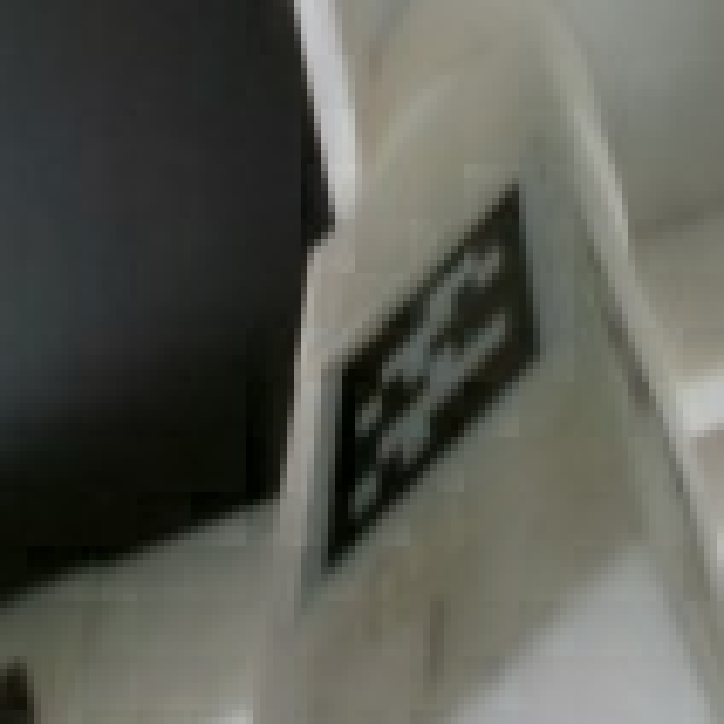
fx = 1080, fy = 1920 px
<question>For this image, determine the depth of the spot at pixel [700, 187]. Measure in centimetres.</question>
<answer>15.0</answer>
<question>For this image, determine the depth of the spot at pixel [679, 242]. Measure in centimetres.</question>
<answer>14.9</answer>
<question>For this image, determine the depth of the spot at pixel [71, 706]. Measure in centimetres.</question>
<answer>15.6</answer>
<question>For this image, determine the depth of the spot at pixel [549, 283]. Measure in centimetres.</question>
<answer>8.7</answer>
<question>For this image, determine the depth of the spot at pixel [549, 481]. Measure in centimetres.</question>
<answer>7.3</answer>
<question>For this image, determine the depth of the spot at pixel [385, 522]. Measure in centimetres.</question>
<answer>8.5</answer>
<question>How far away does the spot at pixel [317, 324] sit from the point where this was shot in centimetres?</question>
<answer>11.4</answer>
